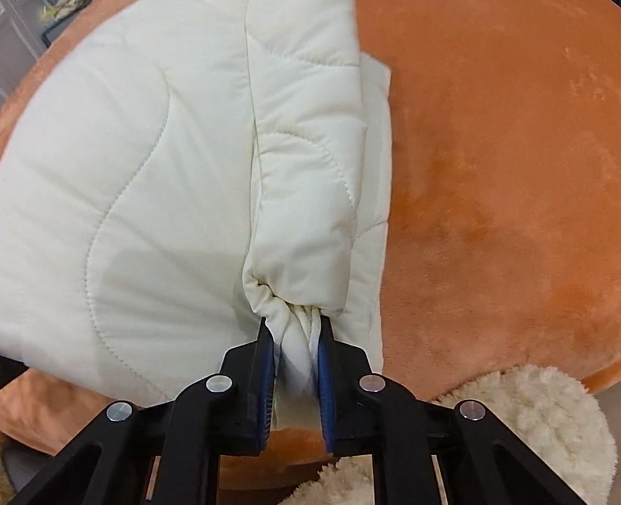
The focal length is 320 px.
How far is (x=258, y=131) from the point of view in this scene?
11.3 centimetres

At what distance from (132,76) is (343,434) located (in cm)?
15.5

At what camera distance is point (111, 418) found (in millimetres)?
57

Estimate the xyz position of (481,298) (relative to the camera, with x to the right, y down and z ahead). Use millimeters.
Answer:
(95, 26, 163)

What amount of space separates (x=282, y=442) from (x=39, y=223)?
6.30 inches

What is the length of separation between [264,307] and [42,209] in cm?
10.4

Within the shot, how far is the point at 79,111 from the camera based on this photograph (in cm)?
11.1

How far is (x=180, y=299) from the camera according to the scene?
111mm

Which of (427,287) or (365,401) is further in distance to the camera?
(427,287)

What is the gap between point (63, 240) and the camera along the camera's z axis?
4.02 inches

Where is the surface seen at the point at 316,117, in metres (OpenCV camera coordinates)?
(0.002, -0.048, 0.111)

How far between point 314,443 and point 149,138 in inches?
6.46

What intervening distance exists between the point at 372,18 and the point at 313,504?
0.453 meters

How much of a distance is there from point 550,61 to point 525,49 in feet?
0.109

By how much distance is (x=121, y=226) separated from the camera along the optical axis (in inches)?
4.20

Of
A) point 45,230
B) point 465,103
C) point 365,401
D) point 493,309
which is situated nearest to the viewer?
point 365,401

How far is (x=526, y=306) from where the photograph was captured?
156mm

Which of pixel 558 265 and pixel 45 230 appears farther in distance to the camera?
pixel 558 265

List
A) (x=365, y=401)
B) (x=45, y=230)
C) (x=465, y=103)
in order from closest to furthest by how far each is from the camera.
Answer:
(x=365, y=401)
(x=45, y=230)
(x=465, y=103)

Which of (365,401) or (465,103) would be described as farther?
(465,103)

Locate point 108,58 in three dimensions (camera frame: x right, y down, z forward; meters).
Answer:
(-0.099, -0.096, 0.117)

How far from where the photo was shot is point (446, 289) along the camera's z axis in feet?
0.552

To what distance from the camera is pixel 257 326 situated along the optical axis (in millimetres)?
118
